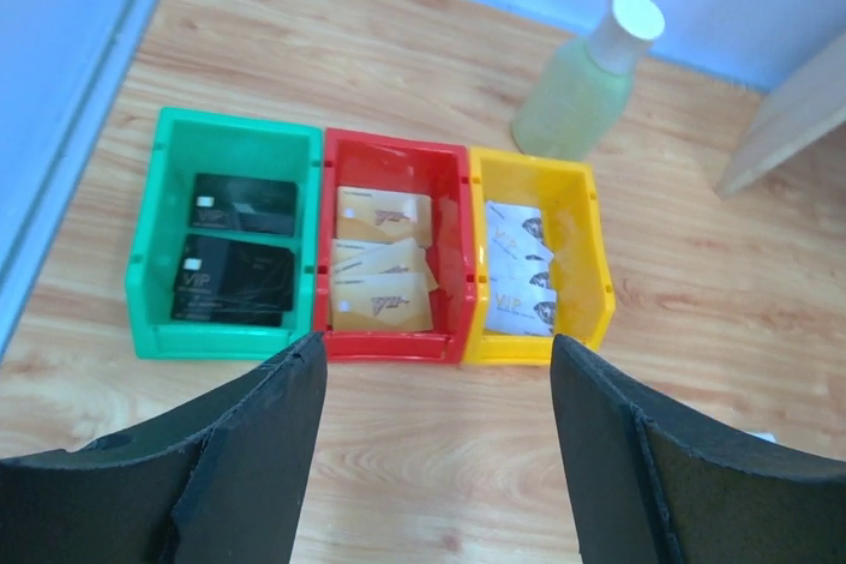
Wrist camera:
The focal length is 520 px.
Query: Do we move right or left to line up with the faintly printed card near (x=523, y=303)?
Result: right
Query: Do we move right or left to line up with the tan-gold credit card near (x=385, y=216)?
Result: left
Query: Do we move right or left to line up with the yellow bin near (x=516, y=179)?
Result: right
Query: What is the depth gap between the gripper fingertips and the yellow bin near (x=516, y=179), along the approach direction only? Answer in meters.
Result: 0.294 meters
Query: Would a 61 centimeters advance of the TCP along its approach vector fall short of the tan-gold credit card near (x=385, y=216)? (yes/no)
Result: no
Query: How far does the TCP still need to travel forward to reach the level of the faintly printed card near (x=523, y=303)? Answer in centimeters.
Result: 21.1 centimeters
